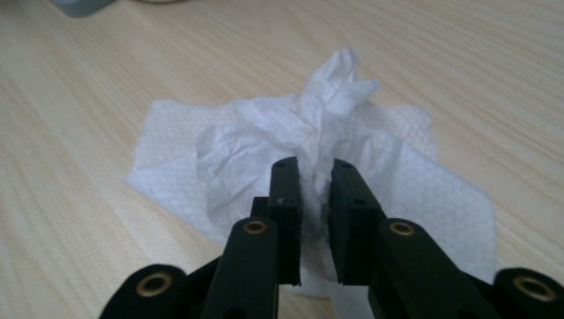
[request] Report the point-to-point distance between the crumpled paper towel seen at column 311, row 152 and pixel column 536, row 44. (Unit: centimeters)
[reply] Close to 16.3 cm.
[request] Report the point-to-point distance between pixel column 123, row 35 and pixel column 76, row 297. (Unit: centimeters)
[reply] Close to 14.8 cm.
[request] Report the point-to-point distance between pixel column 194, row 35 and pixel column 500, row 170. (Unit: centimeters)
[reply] Close to 18.0 cm.
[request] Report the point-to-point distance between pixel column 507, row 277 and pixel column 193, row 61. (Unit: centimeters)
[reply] Close to 16.6 cm.
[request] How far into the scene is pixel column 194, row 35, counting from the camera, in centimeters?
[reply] It's about 17.7 cm away.
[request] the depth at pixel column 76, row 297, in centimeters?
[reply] Depth: 11.2 cm.
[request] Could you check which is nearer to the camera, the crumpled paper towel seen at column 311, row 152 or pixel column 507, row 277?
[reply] Looks like pixel column 507, row 277.
